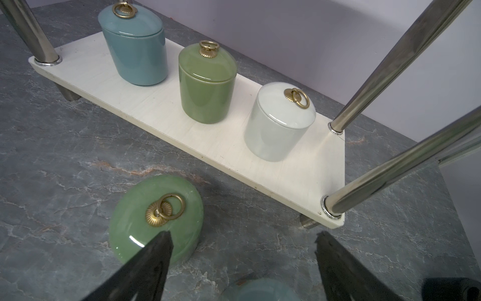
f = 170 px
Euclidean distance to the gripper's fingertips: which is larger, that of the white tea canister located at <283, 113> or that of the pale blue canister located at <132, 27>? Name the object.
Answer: the pale blue canister
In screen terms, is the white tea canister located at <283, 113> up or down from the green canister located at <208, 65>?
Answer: down
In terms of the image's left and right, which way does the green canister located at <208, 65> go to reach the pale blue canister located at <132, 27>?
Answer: left
